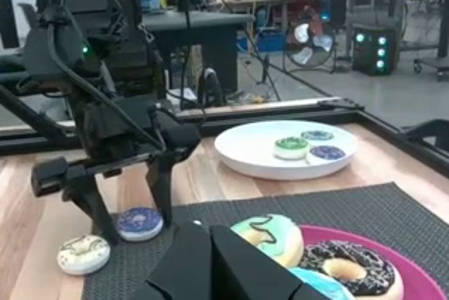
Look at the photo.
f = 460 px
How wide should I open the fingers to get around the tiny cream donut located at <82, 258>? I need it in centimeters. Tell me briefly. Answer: The tiny cream donut located at <82, 258>: about 4.9 cm.
